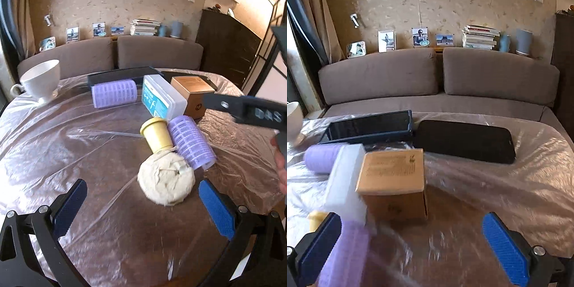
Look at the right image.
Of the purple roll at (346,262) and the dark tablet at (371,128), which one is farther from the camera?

dark tablet

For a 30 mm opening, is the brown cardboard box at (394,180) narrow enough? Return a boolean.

False

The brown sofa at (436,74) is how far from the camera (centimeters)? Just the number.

104.8

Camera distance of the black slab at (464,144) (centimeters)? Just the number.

22.6

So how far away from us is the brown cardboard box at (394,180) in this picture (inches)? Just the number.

5.5

